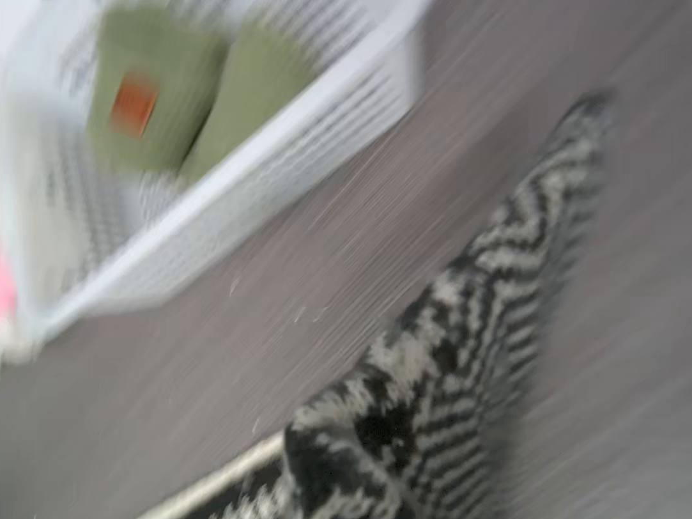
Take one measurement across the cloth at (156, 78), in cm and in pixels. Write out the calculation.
Actual size ≈ 11.5 cm
Endpoints: (141, 169), (168, 9)
Size in pixels = √((168 − 141)² + (169 − 9)²) = 162 px
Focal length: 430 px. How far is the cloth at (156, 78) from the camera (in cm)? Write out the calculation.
Distance = focal length × actual size ÷ size in pixels = 430 × 11.5 ÷ 162 = 30.5 cm
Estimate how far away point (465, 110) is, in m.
0.280
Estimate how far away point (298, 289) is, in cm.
32.9
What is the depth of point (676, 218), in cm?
22.0
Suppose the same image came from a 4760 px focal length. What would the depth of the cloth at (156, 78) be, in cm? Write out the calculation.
Distance = focal length × actual size ÷ size in pixels = 4760 × 11.5 ÷ 162 = 337.9 cm
